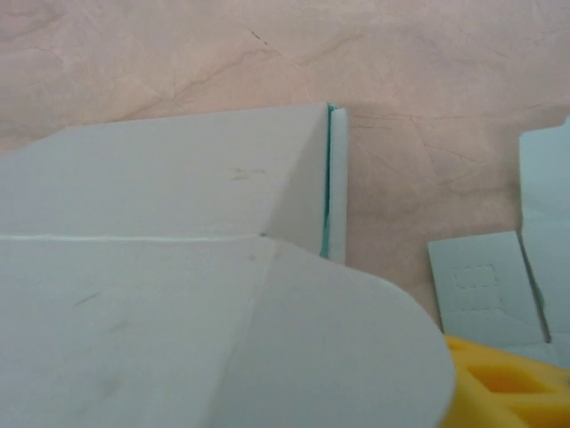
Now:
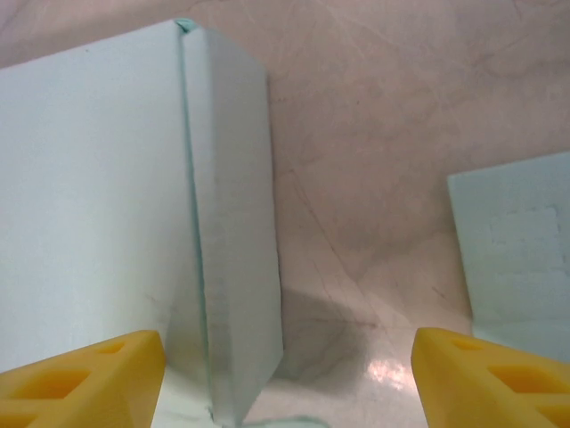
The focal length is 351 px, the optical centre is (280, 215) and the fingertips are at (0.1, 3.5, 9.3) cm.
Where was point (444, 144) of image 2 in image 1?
[424, 227]
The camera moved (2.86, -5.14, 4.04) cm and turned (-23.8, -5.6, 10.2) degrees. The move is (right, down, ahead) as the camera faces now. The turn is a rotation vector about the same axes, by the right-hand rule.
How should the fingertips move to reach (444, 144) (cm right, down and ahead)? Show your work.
Match in image 1: (424, 227)
Lens distortion: small
Corrected for the turn = (424, 227) rotated by (23.8, 5.6, -10.2) degrees = (468, 37)
Parallax in y = 37 − 144 = -107 px
Pixels from centre = 37 − 215 = -178 px
Depth = (focal length × move down − pixels from centre × move ahead) ÷ parallax = (351 × (-5.14) − (-178) × 4.04) ÷ (-107) = (-1804.14 − (-719.12)) ÷ (-107) = -1085.02 ÷ (-107) = 10.1 cm
Right of the camera = (x − centre x) × depth ÷ focal length = (444 − 280) × 10.1 ÷ 351 = 4.7 cm
Down from the camera = (y − centre y) × depth ÷ focal length = (144 − 215) × 10.1 ÷ 351 = -2.0 cm
From the fingertips = (right, down, depth) − fingertips = (4.7, -2.0, 10.1) − (0.1, 3.5, 9.3) = (4.6, -5.5, 0.8) cm
Between the fingers? no
